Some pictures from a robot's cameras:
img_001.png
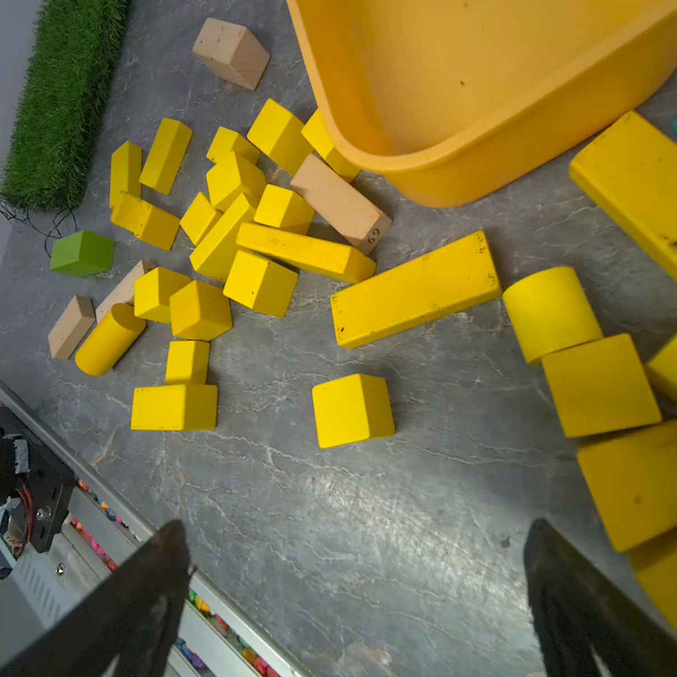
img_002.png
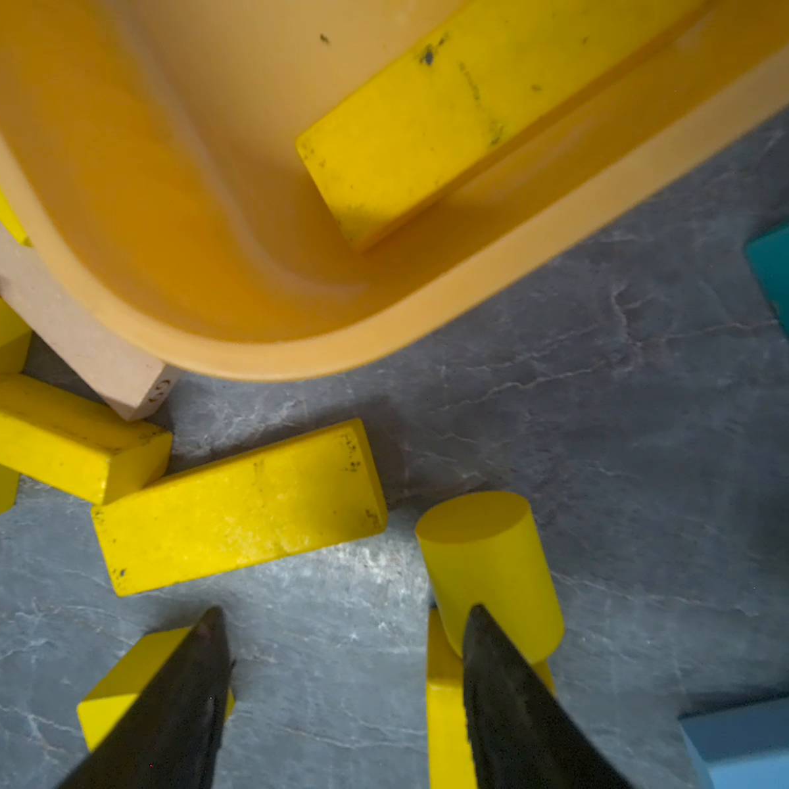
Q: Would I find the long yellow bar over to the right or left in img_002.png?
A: left
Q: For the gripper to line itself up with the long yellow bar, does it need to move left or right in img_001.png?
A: right
